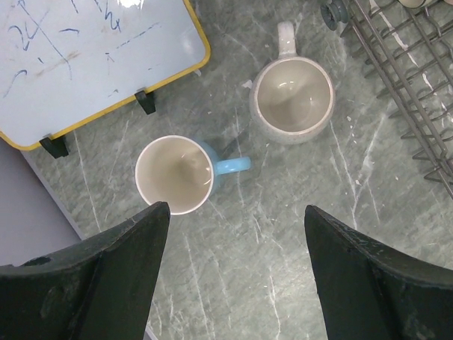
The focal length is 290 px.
Input: Calling sorted(objects, key=lambda o: o.y) on pixel coordinates with y pointing down, which is last, the cream-white mug seen at (x=293, y=96) or the light blue mug seen at (x=178, y=171)?
Output: The light blue mug.
Input: Hit the whiteboard seen at (x=80, y=51) sideways toward the farthest side edge of the frame. Which way is that, right or left?
Output: Right.
Input: With x counting up from the image's left edge, would assigning the light blue mug seen at (x=178, y=171)'s x to the cream-white mug seen at (x=293, y=96) by mistake give an x that is too small or too large?
Output: Too small.
Input: If the light blue mug seen at (x=178, y=171) and the cream-white mug seen at (x=293, y=96) were packed in a box in reverse order from how the photo shows them, which side would the cream-white mug seen at (x=293, y=96) be on, right or left?
Output: Left.
